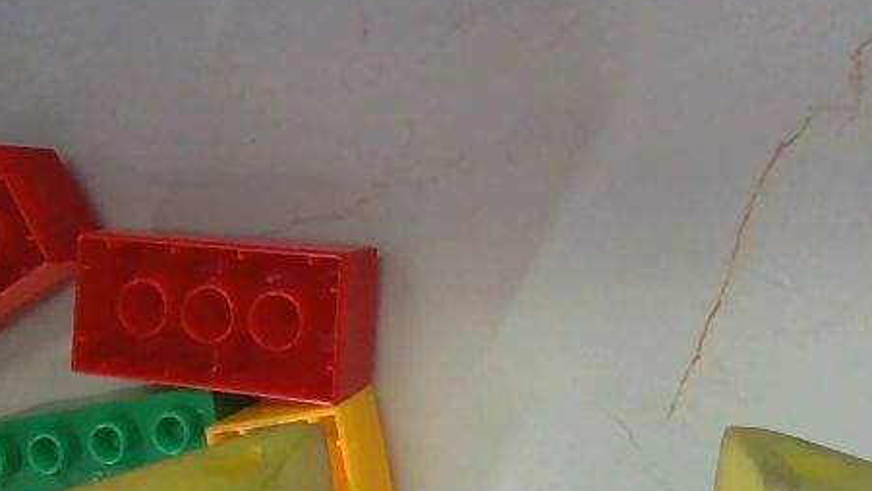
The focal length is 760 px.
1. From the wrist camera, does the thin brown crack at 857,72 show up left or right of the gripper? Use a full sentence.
Compared with the jaws, the thin brown crack at 857,72 is off to the right.
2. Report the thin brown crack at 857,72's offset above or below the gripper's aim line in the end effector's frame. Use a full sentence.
In tool coordinates, the vertical delta from the gripper's pointing axis to the thin brown crack at 857,72 is 2.3 centimeters up.
